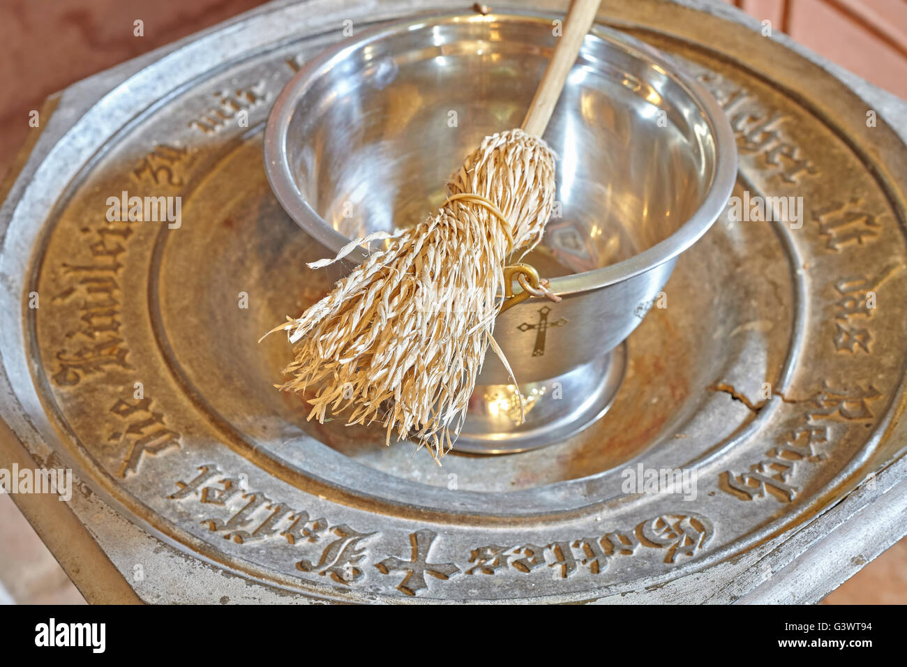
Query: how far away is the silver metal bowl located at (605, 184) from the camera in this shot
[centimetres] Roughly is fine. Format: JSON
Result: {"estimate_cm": 62}
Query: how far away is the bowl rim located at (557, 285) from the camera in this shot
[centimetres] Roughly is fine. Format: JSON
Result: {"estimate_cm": 48}
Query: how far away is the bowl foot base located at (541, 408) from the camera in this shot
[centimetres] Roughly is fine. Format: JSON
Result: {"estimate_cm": 59}
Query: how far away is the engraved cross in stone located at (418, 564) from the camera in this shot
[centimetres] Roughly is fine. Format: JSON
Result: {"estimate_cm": 48}
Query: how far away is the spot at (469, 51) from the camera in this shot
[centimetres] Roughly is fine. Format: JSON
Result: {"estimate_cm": 60}
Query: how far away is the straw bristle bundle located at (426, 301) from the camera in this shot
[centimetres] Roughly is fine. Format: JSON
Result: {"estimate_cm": 47}
